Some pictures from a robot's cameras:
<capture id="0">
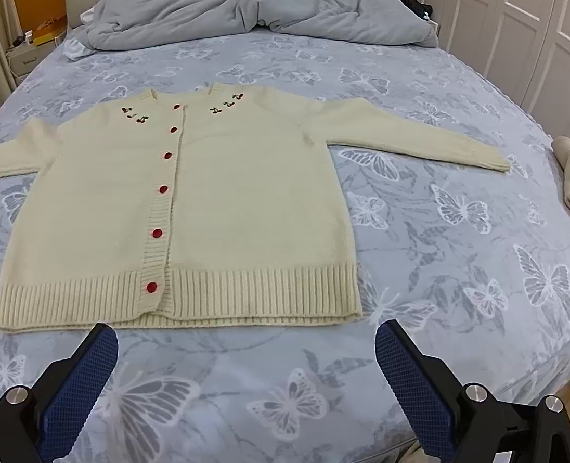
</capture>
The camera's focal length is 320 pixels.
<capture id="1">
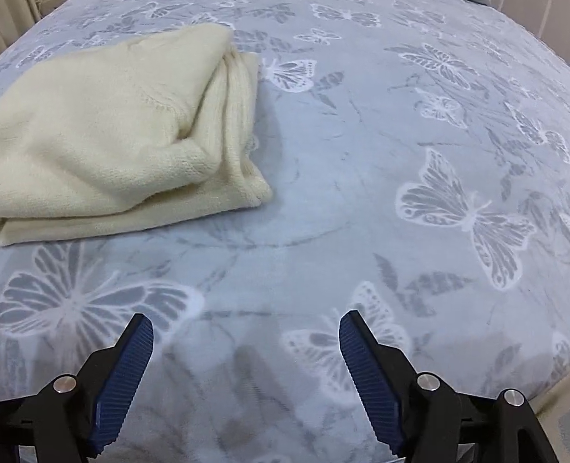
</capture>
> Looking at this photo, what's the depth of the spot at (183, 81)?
The z-distance from the camera to the spot at (183, 81) is 21.2 centimetres.
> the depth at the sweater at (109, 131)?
The sweater at (109, 131) has a depth from the camera of 18.0 centimetres.
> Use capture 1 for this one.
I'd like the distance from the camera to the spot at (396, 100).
The spot at (396, 100) lies at roughly 31.9 centimetres from the camera.
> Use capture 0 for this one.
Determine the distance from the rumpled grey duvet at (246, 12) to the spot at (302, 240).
Measured in 3D, the distance from the rumpled grey duvet at (246, 12) to the spot at (302, 240) is 96.4 centimetres.
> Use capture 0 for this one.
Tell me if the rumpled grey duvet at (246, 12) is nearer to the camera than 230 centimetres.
yes
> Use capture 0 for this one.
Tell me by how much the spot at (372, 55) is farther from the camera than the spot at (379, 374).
The spot at (372, 55) is farther from the camera than the spot at (379, 374) by 63.4 centimetres.
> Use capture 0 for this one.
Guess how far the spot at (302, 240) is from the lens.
From where the picture was taken, the spot at (302, 240) is about 40.9 centimetres away.
